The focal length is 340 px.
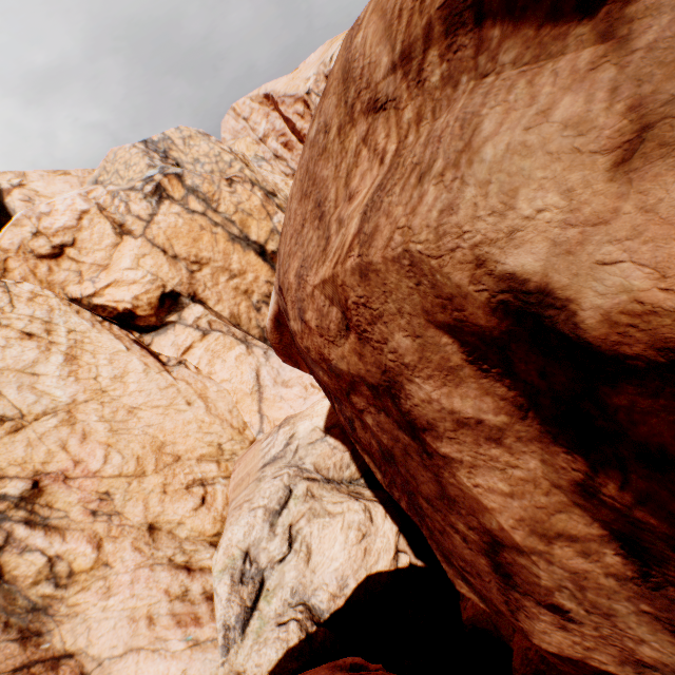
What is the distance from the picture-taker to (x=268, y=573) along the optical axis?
11.3 metres

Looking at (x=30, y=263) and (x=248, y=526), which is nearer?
(x=248, y=526)

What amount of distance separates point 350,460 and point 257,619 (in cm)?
624

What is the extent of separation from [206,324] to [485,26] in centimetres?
2112

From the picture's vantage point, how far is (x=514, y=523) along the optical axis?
2.82 m

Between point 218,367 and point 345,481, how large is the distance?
10367 mm

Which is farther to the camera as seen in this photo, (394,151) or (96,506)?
(96,506)

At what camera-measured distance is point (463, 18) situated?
8.10 feet

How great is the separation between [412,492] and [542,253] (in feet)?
11.9

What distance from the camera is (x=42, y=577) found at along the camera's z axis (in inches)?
447

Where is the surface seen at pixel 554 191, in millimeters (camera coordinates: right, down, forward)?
(1090, -735, 1697)

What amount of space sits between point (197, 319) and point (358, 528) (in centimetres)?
1560

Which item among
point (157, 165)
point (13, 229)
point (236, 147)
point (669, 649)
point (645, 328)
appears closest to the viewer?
point (645, 328)

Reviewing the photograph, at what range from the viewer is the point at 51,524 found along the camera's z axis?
469 inches

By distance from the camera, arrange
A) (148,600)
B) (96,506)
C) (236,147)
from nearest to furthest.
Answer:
(148,600)
(96,506)
(236,147)

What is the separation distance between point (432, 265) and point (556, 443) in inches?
59.4

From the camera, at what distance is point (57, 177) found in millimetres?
24891

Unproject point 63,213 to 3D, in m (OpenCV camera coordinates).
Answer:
(-16.70, -7.56, 20.59)

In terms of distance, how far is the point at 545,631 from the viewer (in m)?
3.28

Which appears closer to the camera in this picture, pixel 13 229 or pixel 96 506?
pixel 96 506

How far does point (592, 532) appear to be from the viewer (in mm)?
2447

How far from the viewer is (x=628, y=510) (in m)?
2.11

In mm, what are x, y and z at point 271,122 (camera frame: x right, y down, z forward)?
(-7758, -25259, 39719)
